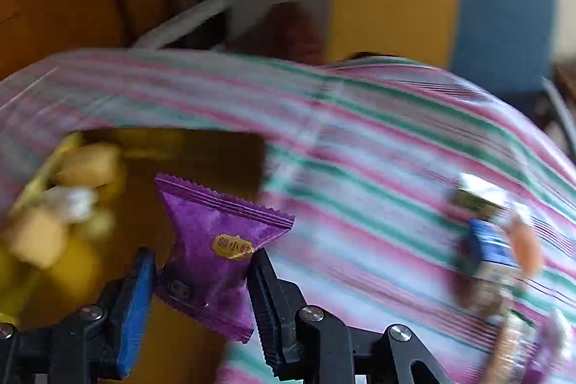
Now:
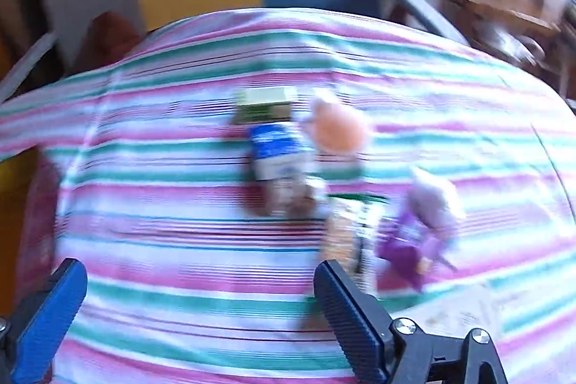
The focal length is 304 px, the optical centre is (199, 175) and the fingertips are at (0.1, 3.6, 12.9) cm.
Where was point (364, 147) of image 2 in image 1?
[534, 273]
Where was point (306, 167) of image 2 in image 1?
[506, 279]
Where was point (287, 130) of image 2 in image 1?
[500, 237]
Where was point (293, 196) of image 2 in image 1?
[491, 301]
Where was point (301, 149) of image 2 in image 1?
[510, 262]
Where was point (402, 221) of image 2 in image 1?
[539, 348]
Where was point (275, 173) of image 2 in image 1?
[488, 276]
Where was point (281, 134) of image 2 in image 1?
[499, 241]
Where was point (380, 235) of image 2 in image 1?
[527, 355]
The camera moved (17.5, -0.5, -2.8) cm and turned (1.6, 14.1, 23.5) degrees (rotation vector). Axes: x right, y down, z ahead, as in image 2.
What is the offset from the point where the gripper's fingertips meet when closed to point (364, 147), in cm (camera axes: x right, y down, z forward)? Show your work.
Match in image 1: (534, 273)
Lens distortion: too large to triangulate
Depth by eye ≈ 27.5 cm
Right of the camera ≈ 16.7 cm
Down from the camera ≈ -2.9 cm
Offset = (right, down, depth) - fingertips = (16.7, -2.9, 27.5) - (0.1, 3.6, 12.9) = (16.6, -6.5, 14.6) cm
Is that point where the fingertips would close? no
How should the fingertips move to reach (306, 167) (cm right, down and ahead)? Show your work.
Match in image 1: (506, 279)
Lens distortion: too large to triangulate
Depth by eye ≈ 26.3 cm
Right of the camera ≈ 9.6 cm
Down from the camera ≈ -0.7 cm
Offset = (right, down, depth) - fingertips = (9.6, -0.7, 26.3) - (0.1, 3.6, 12.9) = (9.5, -4.3, 13.4) cm
Is that point where the fingertips would close? no
